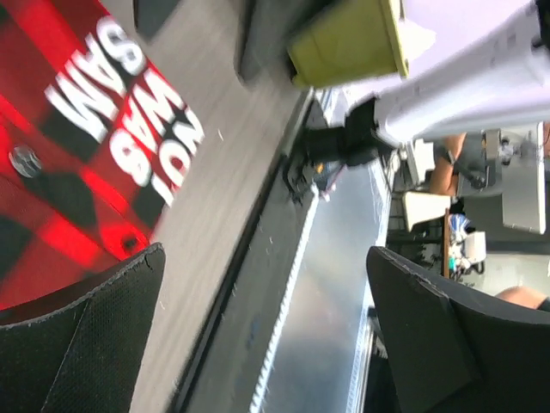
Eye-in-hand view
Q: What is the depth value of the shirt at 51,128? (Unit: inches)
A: approximately 7.7 in
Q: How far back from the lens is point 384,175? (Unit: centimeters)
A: approximately 107.4 cm
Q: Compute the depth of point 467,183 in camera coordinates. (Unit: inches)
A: approximately 62.3 in
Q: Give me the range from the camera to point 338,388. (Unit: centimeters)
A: approximately 65.1 cm
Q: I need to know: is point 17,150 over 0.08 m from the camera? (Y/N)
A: Y
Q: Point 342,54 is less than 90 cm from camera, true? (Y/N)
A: Y
